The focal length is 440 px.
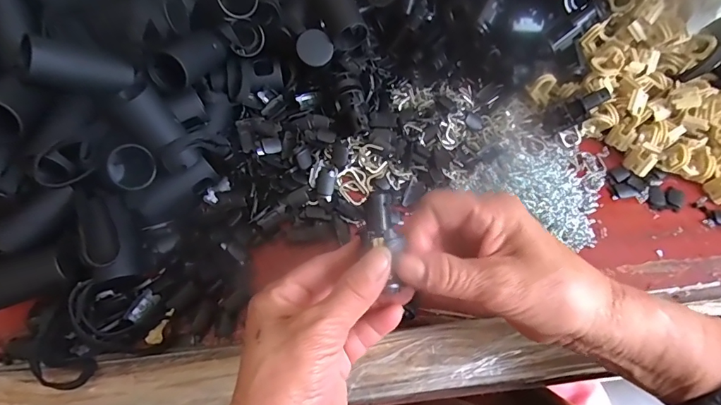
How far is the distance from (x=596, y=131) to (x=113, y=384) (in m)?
0.435

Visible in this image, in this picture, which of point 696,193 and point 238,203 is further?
point 696,193

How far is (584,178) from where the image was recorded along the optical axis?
0.383 meters

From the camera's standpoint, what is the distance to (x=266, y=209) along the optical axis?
13.59 inches

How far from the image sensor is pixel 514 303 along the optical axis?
0.206m

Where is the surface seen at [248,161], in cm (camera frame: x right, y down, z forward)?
(-8.9, -3.2, 34.7)

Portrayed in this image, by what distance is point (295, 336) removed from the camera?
0.192 metres

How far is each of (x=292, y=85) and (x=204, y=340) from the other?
0.727ft

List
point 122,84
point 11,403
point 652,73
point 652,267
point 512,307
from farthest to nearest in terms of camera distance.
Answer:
point 652,73 → point 652,267 → point 122,84 → point 11,403 → point 512,307

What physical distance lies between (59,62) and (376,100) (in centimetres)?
23.0

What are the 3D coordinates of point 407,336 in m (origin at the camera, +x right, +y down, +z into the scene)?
(0.032, 0.091, 0.295)

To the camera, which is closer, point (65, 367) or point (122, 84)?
point (65, 367)

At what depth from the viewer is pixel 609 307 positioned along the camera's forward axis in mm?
207

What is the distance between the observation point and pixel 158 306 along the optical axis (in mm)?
305

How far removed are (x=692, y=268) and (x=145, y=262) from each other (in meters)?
0.425

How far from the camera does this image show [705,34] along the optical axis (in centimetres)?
40.6

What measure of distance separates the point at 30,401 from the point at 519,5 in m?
0.493

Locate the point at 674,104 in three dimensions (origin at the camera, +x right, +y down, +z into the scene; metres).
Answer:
(0.280, -0.087, 0.389)

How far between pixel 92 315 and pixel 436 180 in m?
0.272

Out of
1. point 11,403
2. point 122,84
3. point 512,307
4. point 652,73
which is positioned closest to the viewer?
point 512,307

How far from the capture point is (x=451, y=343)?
11.63 inches

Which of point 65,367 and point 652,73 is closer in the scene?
point 65,367

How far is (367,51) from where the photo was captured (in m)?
0.429
